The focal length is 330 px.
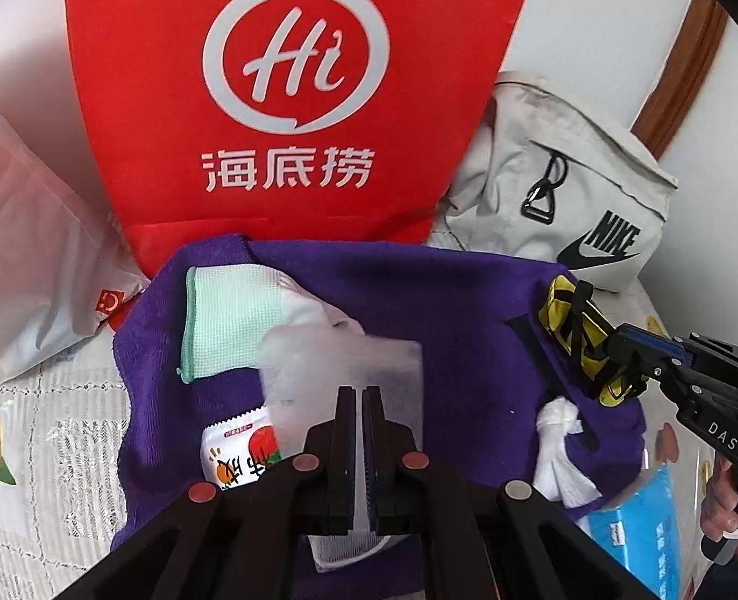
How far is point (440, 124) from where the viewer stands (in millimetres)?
168

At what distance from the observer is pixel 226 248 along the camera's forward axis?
19.0 cm

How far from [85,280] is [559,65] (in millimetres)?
514

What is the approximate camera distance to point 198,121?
12.9 cm

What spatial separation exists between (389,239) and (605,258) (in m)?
0.239

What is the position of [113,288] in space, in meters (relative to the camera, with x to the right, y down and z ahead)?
(-0.183, -0.010, 0.185)

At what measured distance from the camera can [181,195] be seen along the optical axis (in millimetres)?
163

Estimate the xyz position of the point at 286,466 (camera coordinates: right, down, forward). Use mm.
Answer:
(-20, 41, 73)

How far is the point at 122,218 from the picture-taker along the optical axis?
0.162 meters

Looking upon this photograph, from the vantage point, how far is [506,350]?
24.5 cm

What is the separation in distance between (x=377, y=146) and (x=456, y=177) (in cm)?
11.5

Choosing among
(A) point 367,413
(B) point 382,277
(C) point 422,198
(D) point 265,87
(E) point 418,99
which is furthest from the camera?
(B) point 382,277

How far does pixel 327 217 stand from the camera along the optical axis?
0.207 meters

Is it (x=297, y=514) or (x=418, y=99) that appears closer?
(x=297, y=514)

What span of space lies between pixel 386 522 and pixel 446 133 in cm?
19.0

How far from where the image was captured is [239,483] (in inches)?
5.35

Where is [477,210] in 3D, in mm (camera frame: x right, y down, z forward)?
(97, -80, 277)

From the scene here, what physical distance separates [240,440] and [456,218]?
261mm

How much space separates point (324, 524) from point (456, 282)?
0.219 m

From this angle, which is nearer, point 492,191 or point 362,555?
point 362,555

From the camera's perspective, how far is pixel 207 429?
151 millimetres

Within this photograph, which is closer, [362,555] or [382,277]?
[362,555]

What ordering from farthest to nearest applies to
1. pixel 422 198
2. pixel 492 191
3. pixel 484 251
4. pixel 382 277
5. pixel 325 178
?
pixel 484 251 > pixel 492 191 > pixel 382 277 > pixel 422 198 > pixel 325 178
